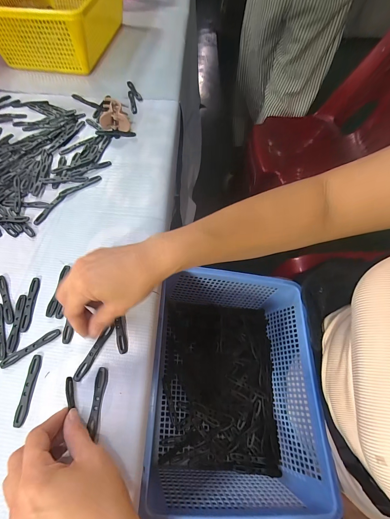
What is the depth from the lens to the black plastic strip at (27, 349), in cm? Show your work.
Opposite edges: (0, 366), (60, 330)
Real size parallel to the image plane: about 7.9 cm
Apparent size = sqrt((60 - 0)^2 + (366 - 330)^2) = 70 px
Focal length: about 240 px
Distance from the camera = focal length * real size / apparent size = 240 * 7.9 / 70 = 27.1 cm
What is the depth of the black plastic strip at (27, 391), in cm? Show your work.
Opposite edges: (37, 354), (17, 428)
Real size parallel to the image plane: about 8.0 cm
Apparent size = sqrt((37 - 17)^2 + (428 - 354)^2) = 77 px
Distance from the camera = focal length * real size / apparent size = 240 * 8.0 / 77 = 24.9 cm
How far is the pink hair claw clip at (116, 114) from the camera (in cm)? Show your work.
Opposite edges: (109, 96), (109, 131)
Real size parallel to the image plane: about 6.1 cm
Apparent size = 131 - 96 = 35 px
Distance from the camera = focal length * real size / apparent size = 240 * 6.1 / 35 = 41.8 cm
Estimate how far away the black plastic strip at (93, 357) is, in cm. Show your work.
Opposite edges: (112, 325), (74, 381)
Real size parallel to the image plane: about 7.5 cm
Apparent size = sqrt((112 - 74)^2 + (381 - 325)^2) = 68 px
Distance from the camera = focal length * real size / apparent size = 240 * 7.5 / 68 = 26.5 cm
